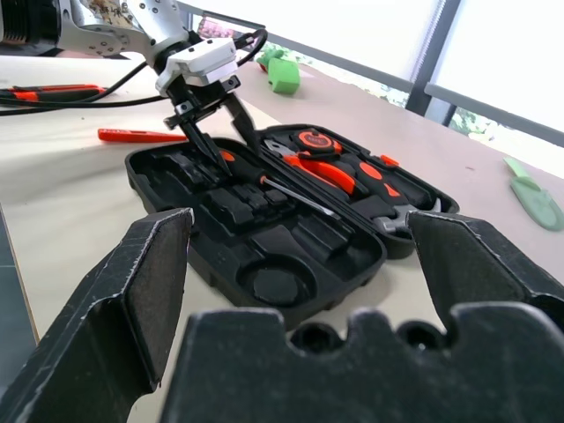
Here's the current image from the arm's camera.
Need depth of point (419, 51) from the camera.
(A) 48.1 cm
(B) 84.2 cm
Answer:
B
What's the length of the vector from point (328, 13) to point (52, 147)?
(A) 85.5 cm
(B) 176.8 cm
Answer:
A
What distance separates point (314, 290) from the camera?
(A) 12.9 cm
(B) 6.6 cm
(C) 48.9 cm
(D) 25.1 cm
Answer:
D
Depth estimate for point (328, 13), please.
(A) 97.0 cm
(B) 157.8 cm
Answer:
A
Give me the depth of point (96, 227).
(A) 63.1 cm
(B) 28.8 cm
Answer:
B
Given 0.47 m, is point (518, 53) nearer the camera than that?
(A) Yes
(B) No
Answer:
B
